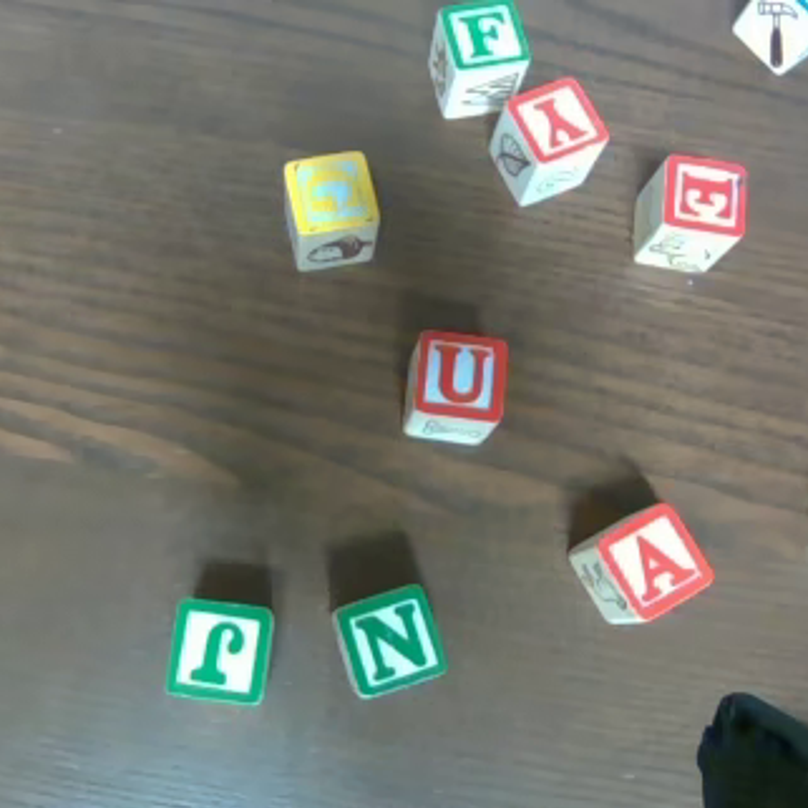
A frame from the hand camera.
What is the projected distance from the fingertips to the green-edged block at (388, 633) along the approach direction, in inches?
5.3
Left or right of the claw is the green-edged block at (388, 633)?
right
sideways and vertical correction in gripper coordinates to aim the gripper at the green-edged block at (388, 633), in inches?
right 0.9; down 3.6
